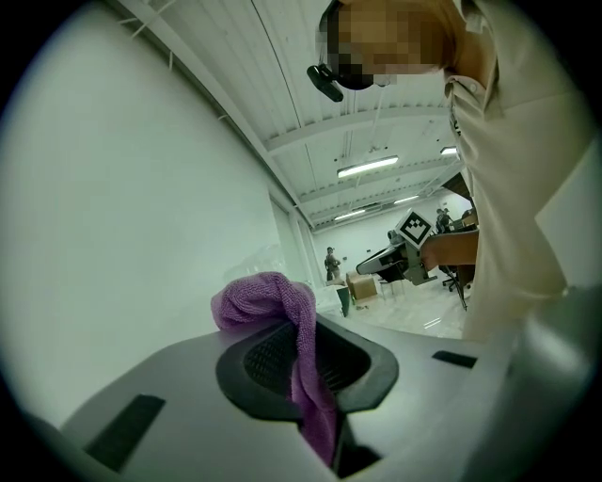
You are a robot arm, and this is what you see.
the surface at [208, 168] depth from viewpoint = 72.6 centimeters
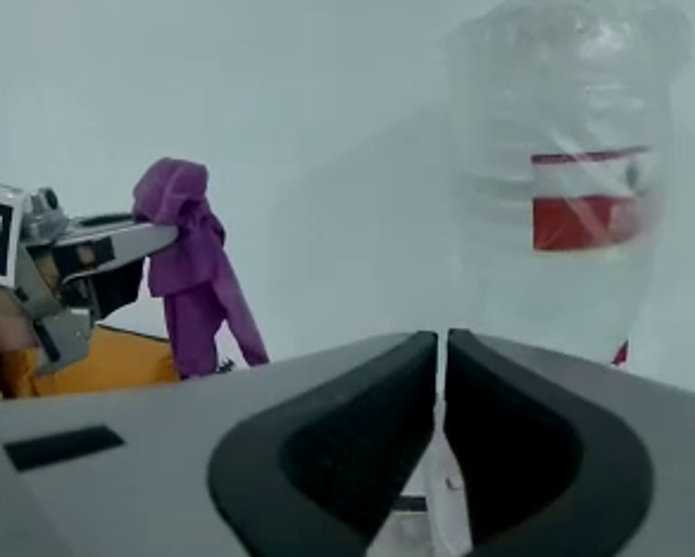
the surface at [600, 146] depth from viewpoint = 25.9 centimeters
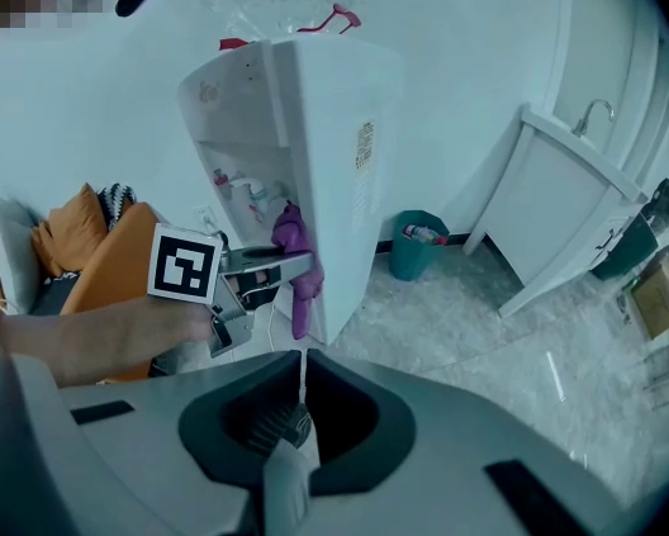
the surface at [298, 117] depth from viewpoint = 14.3 centimeters
